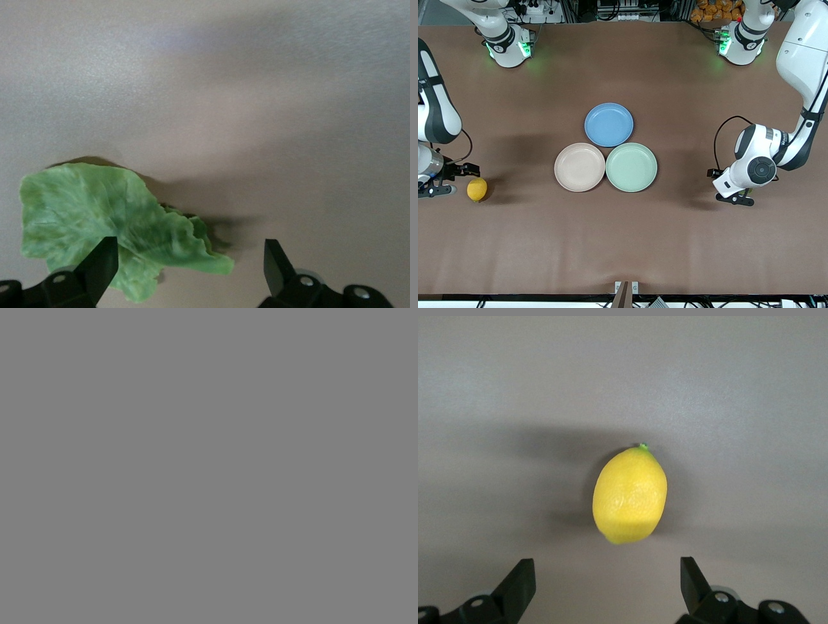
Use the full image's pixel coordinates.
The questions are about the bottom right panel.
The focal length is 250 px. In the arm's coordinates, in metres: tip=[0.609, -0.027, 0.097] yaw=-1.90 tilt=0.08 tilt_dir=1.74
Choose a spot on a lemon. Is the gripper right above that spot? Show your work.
Lemon: at (629, 495)
Spot straight below the gripper: (616, 528)
Offset right in the image ≈ 0.012 m
Offset up in the image ≈ 0.030 m
Image right, in the arm's axes = (cos(yaw), sin(yaw)) = (cos(-1.90), sin(-1.90)) = (-0.323, -0.946)
Image up, in the arm's axes = (-sin(yaw), cos(yaw)) = (0.946, -0.323)
Move = offset right × image right + offset up × image up = 0.012 × (-0.323, -0.946) + 0.030 × (0.946, -0.323) = (0.025, -0.021) m
New position = tip + move = (0.609, -0.027) + (0.025, -0.021) = (0.634, -0.048) m
Distance to move = √(0.025² + (-0.021)²) = 0.033 m
Lined up (within 0.02 m)? 0.033 ≥ 0.02, so no
